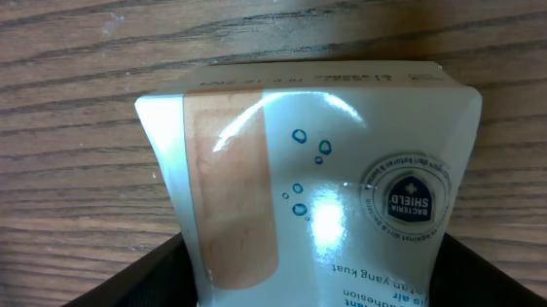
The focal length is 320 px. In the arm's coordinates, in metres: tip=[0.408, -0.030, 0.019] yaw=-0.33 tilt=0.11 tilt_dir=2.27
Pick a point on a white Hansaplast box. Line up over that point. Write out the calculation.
White Hansaplast box: pixel (312, 151)
Going straight down, the gripper lands at: (308, 246)
Gap right in the picture ~ 0.003 m
Gap up in the picture ~ 0.040 m
Picture right, in the arm's axes = (cos(yaw), sin(yaw)) = (cos(-0.33), sin(-0.33)) = (0.946, -0.324)
Picture up, in the arm's axes = (-sin(yaw), cos(yaw)) = (0.324, 0.946)
Move = gap right * picture right + gap up * picture up = 0.003 * (0.946, -0.324) + 0.040 * (0.324, 0.946) = (0.016, 0.037) m
New position = tip + move = (0.408, -0.030) + (0.016, 0.037) = (0.424, 0.007) m
Length of the move = sqrt(0.016**2 + 0.037**2) = 0.040 m
Lined up before the move (within 0.02 m)? 0.040 >= 0.02, so no
